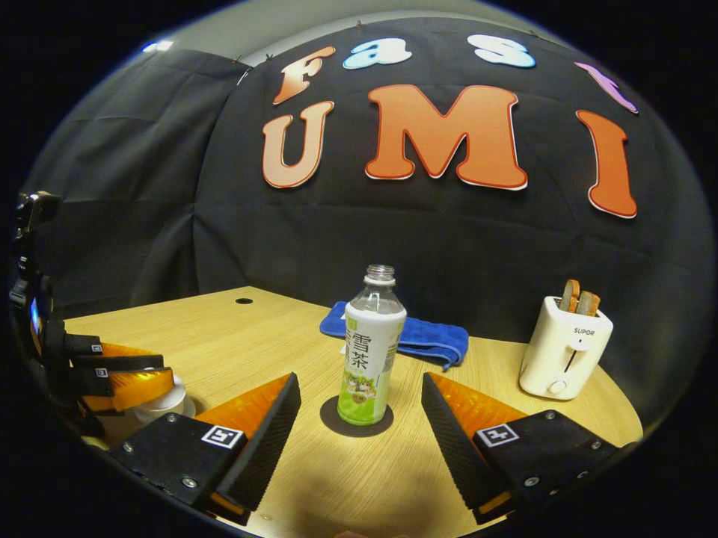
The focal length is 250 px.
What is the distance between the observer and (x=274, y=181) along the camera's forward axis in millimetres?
614

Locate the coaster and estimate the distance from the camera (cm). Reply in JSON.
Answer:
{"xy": [359, 430], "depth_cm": 21.1}

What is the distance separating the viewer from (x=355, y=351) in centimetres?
19.8

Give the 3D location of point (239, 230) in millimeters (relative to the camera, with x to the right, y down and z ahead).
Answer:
(-396, -148, 714)

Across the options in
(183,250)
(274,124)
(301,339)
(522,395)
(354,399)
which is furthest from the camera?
(183,250)

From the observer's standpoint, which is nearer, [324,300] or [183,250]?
[324,300]

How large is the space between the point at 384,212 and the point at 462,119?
0.30 meters

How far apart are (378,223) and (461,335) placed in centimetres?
32.2

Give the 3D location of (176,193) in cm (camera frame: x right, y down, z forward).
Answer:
(-71.2, -34.3, 68.0)

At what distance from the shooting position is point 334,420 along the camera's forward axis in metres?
0.23

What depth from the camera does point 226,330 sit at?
42.6 centimetres

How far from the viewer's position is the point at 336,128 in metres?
0.50

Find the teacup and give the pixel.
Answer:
(165,403)

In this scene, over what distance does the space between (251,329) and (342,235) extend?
0.32 m

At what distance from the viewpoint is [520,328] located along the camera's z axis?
1.390 ft

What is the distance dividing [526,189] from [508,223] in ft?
0.29

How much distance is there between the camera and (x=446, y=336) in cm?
42.5

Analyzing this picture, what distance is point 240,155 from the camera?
65.9 centimetres

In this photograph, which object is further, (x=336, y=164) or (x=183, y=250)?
(x=183, y=250)

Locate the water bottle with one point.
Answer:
(368, 346)
